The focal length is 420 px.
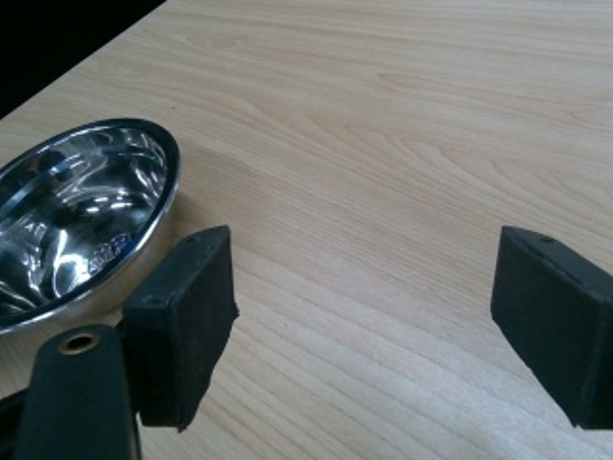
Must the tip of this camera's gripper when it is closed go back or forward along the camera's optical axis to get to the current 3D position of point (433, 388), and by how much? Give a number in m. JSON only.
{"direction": "forward", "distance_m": 0.045}

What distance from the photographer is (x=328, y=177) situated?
241 mm

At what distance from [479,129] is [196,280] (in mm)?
207

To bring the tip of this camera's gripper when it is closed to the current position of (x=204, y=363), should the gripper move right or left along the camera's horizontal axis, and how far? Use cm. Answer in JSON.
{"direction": "left", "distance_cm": 3.4}

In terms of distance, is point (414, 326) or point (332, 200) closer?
point (414, 326)

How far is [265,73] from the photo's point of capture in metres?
0.330

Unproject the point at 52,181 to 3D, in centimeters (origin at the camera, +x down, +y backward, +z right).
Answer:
(-2.9, -25.5, -15.1)

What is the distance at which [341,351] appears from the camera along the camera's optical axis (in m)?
0.176

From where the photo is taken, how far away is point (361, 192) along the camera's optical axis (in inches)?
8.96

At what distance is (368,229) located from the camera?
211 mm

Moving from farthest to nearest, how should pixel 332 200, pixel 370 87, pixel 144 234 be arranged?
pixel 370 87, pixel 332 200, pixel 144 234

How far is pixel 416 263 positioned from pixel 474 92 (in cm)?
12.9

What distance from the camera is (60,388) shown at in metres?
0.057

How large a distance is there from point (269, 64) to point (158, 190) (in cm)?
15.4

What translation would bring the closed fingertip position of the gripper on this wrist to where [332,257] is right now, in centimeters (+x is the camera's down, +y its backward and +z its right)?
(0.7, -9.5, -0.1)

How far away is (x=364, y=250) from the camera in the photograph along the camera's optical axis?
0.204m

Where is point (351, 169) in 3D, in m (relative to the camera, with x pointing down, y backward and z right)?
(-0.035, -0.240, 0.026)

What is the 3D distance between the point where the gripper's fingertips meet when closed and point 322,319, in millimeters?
83

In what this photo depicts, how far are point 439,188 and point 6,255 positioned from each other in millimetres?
236

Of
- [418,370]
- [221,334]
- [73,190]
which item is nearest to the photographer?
[221,334]

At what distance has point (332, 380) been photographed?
0.170 meters

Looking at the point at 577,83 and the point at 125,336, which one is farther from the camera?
the point at 577,83

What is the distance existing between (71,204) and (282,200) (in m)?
0.130

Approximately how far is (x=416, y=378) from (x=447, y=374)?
0.012 m

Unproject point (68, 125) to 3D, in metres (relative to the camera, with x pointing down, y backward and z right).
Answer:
(-0.089, -0.362, -0.202)

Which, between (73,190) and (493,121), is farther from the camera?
(73,190)

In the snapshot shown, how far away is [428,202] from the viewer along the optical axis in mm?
211
